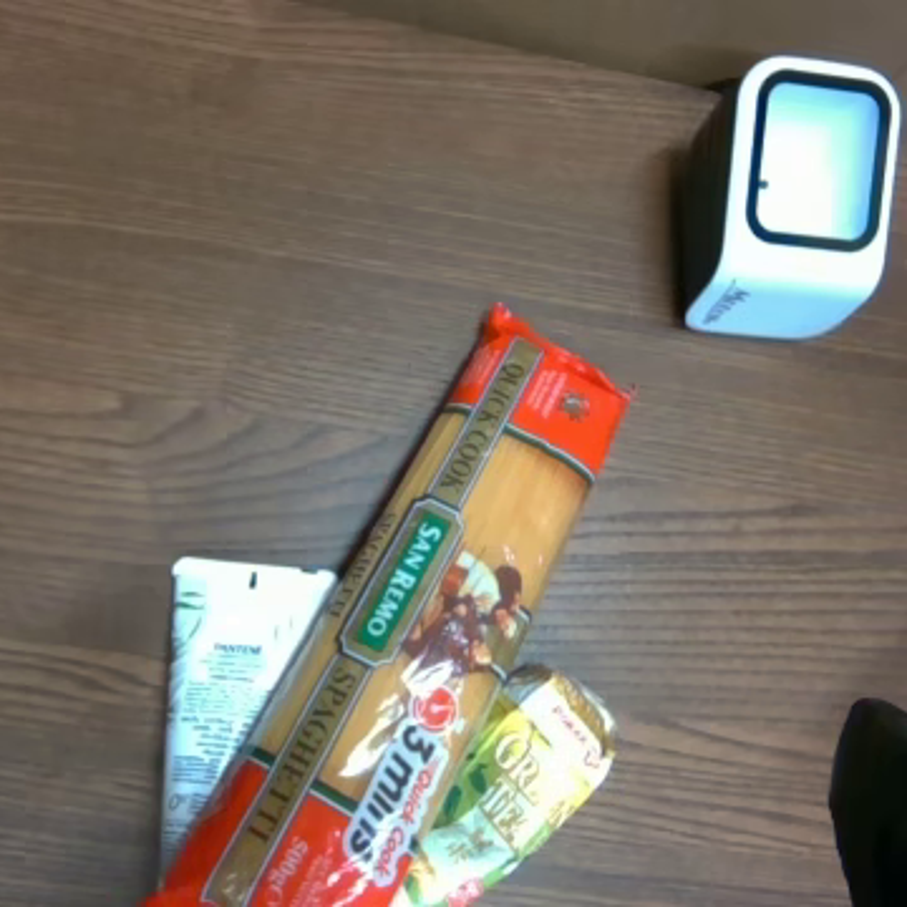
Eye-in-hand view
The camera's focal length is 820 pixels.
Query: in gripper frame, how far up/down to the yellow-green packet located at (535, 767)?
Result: It's 19.4 centimetres down.
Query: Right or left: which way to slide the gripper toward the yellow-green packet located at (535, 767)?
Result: I'm going with right.
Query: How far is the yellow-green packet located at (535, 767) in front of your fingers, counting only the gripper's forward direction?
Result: 17.8 centimetres.
